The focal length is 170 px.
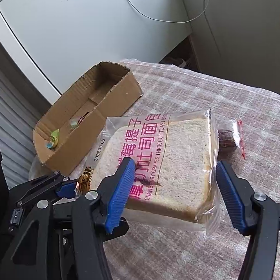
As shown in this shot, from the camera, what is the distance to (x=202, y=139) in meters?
0.112

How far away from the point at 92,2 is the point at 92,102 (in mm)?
299

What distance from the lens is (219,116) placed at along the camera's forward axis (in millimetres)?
251

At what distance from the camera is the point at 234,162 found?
0.206 metres

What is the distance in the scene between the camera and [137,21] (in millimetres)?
499

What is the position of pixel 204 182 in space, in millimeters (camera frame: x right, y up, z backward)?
(38, -26, -98)

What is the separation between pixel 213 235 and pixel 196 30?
0.787 m

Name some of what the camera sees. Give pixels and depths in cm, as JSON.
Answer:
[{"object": "bagged toast", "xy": [167, 160], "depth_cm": 11.5}, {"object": "cardboard box", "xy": [117, 98], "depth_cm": 32.4}]

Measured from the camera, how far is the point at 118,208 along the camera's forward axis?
8.6 centimetres

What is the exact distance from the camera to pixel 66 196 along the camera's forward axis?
0.546 ft

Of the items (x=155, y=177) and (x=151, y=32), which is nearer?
(x=155, y=177)

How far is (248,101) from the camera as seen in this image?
0.237 m

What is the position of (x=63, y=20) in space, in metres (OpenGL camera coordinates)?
(-0.230, 0.310, -0.359)

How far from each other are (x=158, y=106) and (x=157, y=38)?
417mm

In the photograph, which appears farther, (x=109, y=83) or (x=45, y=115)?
(x=109, y=83)

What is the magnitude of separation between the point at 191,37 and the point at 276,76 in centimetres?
43.7

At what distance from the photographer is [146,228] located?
21.5 cm

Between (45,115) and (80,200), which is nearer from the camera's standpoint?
(80,200)
